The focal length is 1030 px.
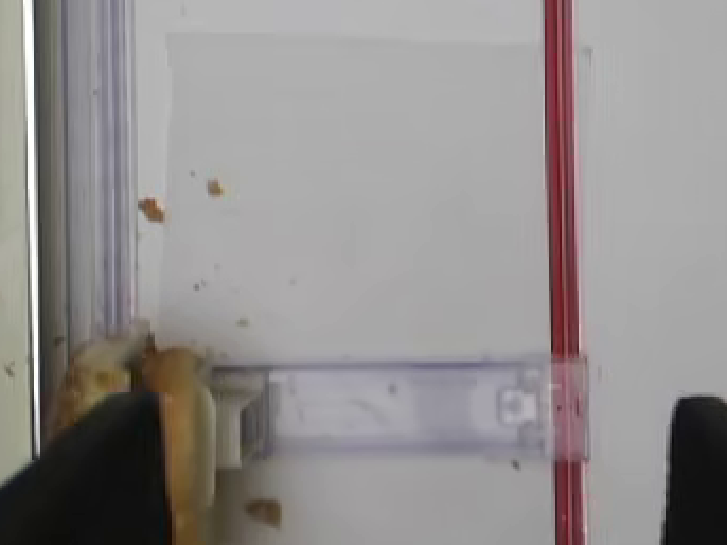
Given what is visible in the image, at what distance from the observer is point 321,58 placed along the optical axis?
1.246 ft

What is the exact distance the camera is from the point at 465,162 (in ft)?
1.240

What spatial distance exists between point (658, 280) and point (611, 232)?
25 mm

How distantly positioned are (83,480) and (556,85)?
0.999 ft

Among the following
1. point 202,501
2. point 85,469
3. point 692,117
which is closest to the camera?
point 85,469

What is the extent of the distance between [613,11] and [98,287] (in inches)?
8.48

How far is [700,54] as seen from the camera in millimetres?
370

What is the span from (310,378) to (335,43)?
124 millimetres

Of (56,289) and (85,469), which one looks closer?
(85,469)

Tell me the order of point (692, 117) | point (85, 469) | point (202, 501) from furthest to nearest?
1. point (692, 117)
2. point (202, 501)
3. point (85, 469)

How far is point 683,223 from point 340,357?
0.444 ft

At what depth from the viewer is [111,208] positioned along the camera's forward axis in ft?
1.273

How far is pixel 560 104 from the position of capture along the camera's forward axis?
374 millimetres

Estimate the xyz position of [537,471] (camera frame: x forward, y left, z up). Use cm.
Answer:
(38.3, -6.4, -7.3)

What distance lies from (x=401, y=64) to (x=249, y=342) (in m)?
0.117

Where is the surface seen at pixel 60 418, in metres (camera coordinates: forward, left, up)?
(0.315, 0.089, -0.042)

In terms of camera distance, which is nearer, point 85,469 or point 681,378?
point 85,469

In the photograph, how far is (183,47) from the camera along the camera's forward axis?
1.257 ft

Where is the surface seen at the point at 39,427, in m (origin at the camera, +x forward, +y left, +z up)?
(0.388, 0.116, -0.055)

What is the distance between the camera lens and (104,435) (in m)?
0.108

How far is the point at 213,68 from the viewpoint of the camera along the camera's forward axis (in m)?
0.383

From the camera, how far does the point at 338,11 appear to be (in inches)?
14.89
